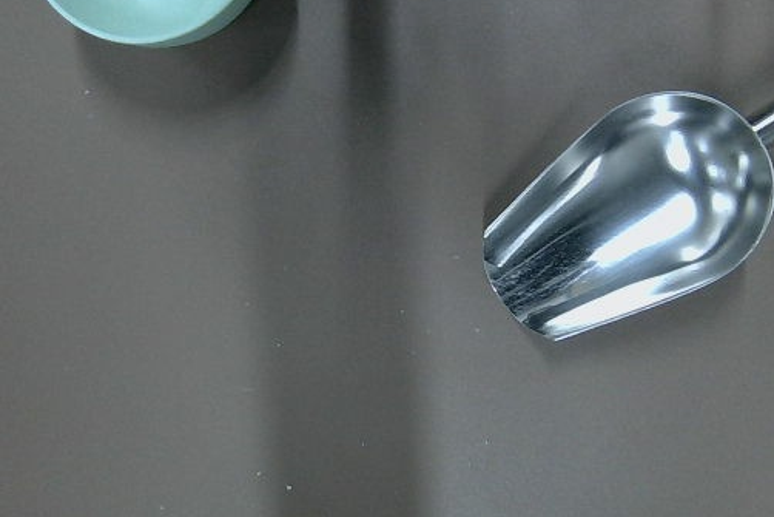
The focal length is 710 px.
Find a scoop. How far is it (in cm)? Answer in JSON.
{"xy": [656, 204], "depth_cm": 36.6}
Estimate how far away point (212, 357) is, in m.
0.419
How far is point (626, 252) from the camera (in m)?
0.371
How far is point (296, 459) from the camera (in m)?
0.415
